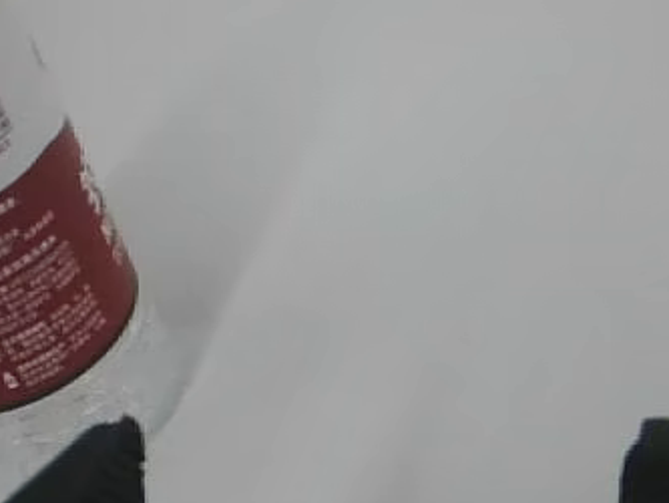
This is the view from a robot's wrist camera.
(1) I need to know: is point x=53, y=334 over 40 cm from the camera? (yes/no)
Solution: no
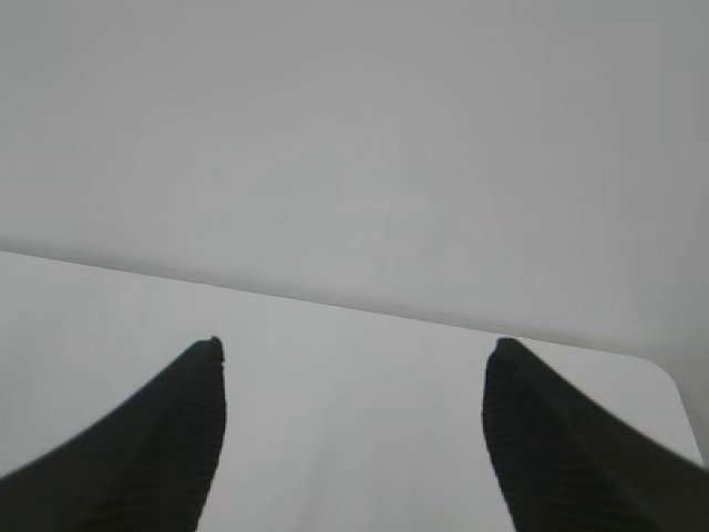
(2) I need to know: is point x=489, y=257 over 110 cm from the camera? (yes/no)
Solution: no
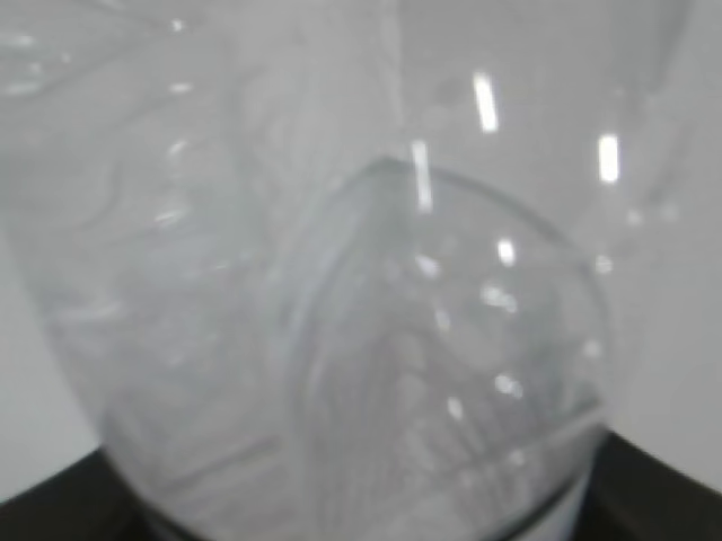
(3) I need to know: is point x=35, y=360 over 60 cm from the camera? (yes/no)
Solution: no
